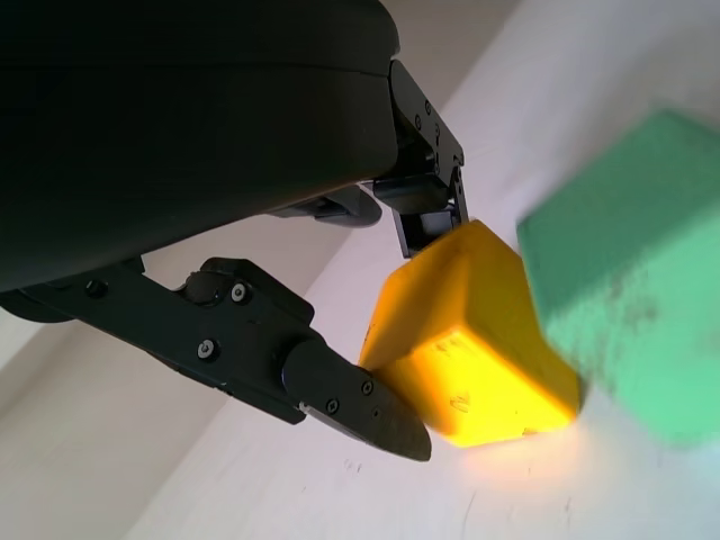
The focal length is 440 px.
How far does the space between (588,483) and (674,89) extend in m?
0.186

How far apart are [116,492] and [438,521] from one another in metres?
0.489

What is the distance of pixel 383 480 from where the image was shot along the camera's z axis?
18.9 centimetres

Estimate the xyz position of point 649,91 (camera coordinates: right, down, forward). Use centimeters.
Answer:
(14.4, -8.7, 21.7)

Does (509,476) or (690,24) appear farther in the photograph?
(690,24)

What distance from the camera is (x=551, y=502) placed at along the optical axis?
0.407 feet

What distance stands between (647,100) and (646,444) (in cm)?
17.7

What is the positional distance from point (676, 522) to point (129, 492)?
0.559m

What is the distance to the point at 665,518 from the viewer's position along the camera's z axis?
100 millimetres

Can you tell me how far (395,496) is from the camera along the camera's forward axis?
0.583 ft

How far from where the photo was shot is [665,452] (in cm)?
10.8

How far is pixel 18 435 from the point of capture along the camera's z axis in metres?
0.477

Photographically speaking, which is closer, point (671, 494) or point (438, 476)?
point (671, 494)

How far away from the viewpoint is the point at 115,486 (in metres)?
0.497

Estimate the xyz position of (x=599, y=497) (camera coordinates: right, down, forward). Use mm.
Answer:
(63, 61, 115)

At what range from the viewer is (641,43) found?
0.818 feet

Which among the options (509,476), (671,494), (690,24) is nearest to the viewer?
(671,494)
